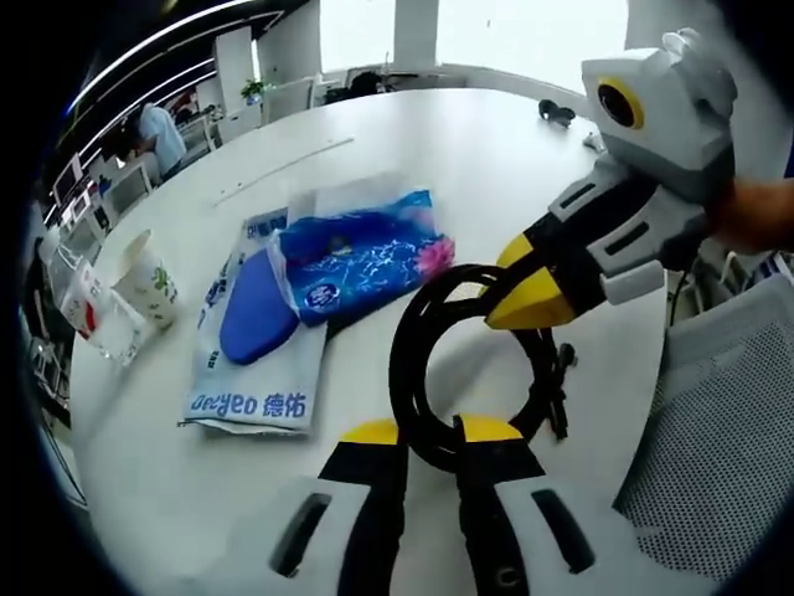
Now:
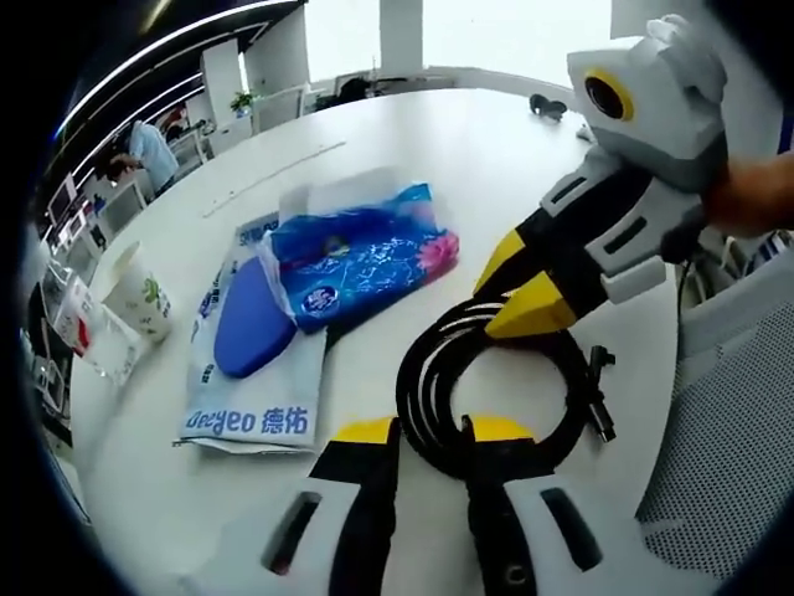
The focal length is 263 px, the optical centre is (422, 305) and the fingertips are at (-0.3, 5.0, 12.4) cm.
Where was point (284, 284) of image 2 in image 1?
[290, 280]
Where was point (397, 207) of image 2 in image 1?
[399, 211]
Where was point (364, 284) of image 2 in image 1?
[363, 284]
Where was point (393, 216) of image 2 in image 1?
[395, 220]
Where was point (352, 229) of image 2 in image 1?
[355, 231]
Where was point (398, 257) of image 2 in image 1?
[397, 259]
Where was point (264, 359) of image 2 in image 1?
[268, 348]
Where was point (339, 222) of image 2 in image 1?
[343, 224]
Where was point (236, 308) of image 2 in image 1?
[243, 299]
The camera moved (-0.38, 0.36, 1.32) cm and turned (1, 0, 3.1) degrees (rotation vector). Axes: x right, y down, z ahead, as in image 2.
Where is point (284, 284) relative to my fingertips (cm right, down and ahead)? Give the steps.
Match in image 1: (290, 280)
Lens distortion: small
With the camera's turn undone = (290, 280) rotated by (-1, 0, -3.1) degrees = (289, 292)
Disparity in y = 292 - 284 = 8 px, too small to triangulate
Depth ≈ 15.5 cm
Right of the camera ≈ -9.0 cm
Down from the camera ≈ -1.4 cm
From the fingertips = (right, down, depth) - fingertips = (-9.0, -1.4, 15.5) - (-0.3, 5.0, 12.4) = (-8.7, -6.4, 3.1) cm
Between the fingers? no
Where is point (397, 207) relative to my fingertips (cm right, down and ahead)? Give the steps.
Match in image 1: (399, 211)
Lens distortion: small
With the camera's turn undone = (399, 211) rotated by (-1, 0, -3.1) degrees = (394, 218)
Disparity in y = 218 - 207 = 11 px
Pixels from centre = 218 - 305 = -87 px
Depth = (focal length * move down - pixels from centre * move ahead) / disparity = (263 * 0.36 - (-87) * 1.32) / 11 = (94.68 - (-114.84)) / 11 = 209.52 / 11 = 19.0 cm
Right of the camera ≈ -1.9 cm
Down from the camera ≈ -7.5 cm
From the fingertips = (right, down, depth) - fingertips = (-1.9, -7.5, 19.0) - (-0.3, 5.0, 12.4) = (-1.6, -12.5, 6.6) cm
Between the fingers? no
